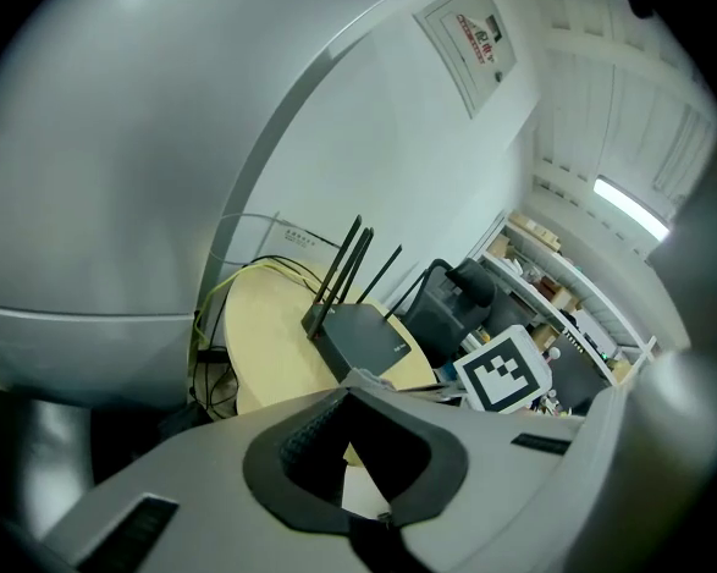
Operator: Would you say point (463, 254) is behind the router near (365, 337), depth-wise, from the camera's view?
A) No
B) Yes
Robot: B)
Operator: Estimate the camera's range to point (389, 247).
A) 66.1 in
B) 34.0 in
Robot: B)
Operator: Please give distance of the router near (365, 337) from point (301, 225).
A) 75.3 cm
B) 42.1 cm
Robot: B)
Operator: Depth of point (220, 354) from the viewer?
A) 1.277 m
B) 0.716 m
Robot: B)
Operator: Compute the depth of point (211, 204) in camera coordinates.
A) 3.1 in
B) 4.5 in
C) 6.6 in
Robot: C)
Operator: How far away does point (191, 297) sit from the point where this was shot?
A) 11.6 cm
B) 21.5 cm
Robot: B)
